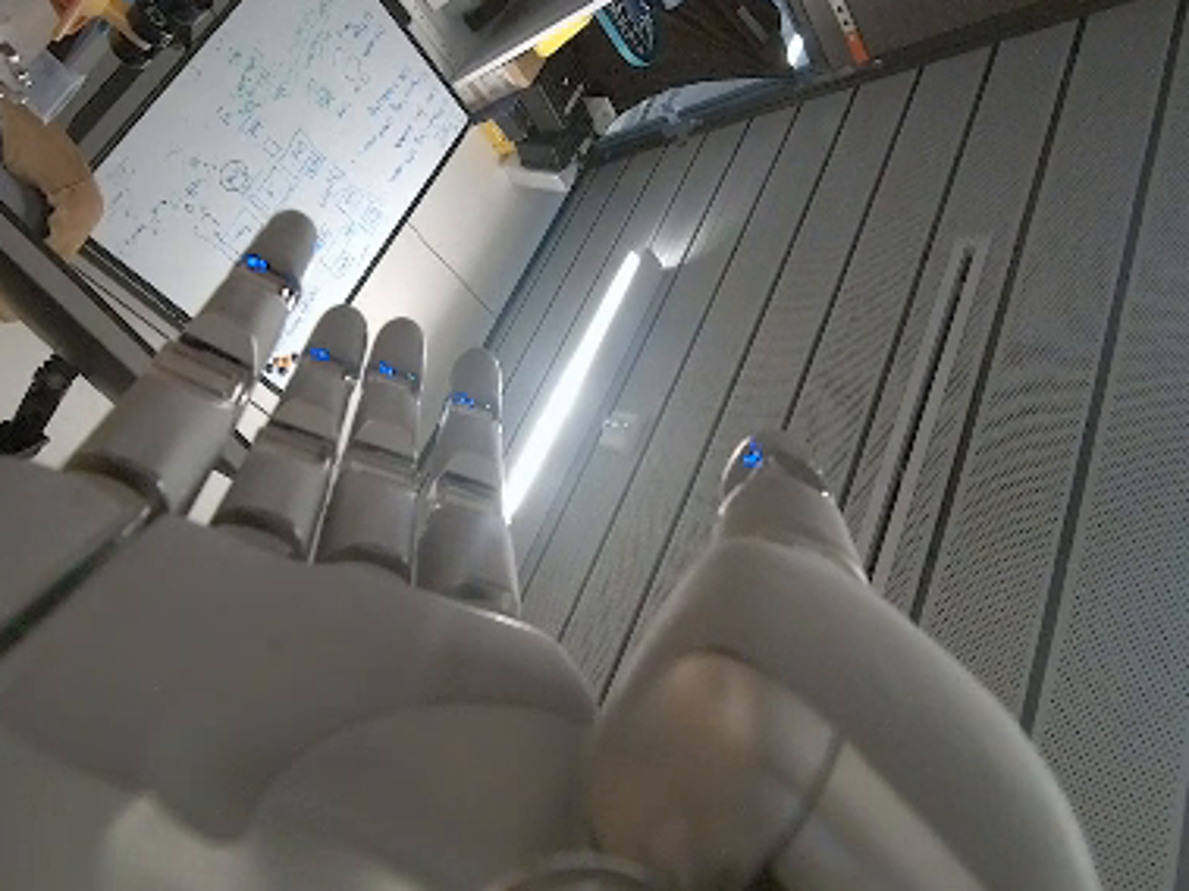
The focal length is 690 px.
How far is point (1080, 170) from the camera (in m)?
1.61
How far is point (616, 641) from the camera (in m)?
1.75
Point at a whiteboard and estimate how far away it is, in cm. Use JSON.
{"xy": [305, 123], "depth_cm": 213.4}
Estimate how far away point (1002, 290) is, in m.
1.58
